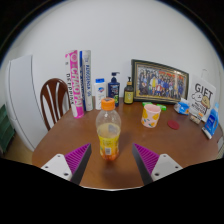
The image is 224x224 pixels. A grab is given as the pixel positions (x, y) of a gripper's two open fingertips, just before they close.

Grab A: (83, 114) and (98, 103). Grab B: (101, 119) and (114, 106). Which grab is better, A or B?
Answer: B

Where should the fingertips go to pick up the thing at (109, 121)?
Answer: [[95, 118], [115, 106]]

